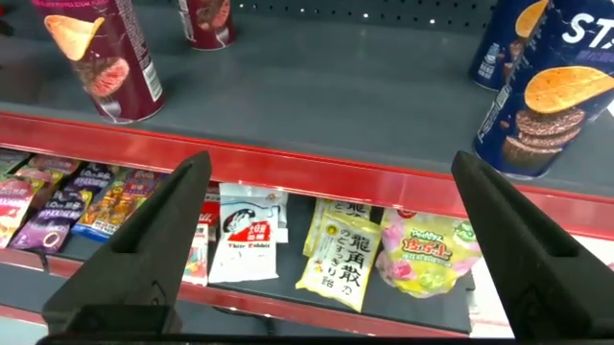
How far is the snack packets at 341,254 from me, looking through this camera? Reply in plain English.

About 67.0 cm.

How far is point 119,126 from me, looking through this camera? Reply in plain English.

About 30.7 cm.

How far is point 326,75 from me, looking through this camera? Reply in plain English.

About 38.3 cm.

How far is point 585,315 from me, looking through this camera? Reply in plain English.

About 6.4 cm.

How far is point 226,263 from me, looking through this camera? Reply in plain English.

About 65.6 cm.

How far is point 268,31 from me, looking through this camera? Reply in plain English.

About 46.6 cm.

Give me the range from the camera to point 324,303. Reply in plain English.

Maybe 62.3 cm.

